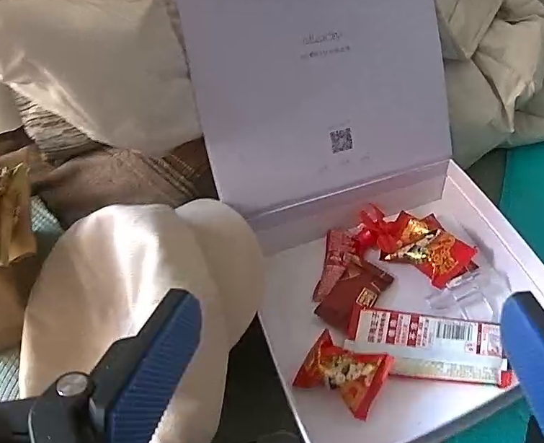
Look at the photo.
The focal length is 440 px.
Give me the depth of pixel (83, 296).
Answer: Along the camera's viewing axis, pixel (83, 296) is 13.4 inches out.
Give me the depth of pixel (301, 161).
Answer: Along the camera's viewing axis, pixel (301, 161) is 14.2 inches out.
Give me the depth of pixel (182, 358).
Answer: Along the camera's viewing axis, pixel (182, 358) is 4.2 inches out.
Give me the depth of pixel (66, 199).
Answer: Along the camera's viewing axis, pixel (66, 199) is 16.5 inches out.
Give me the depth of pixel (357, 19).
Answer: Along the camera's viewing axis, pixel (357, 19) is 13.2 inches out.
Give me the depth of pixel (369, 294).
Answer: Along the camera's viewing axis, pixel (369, 294) is 14.6 inches out.
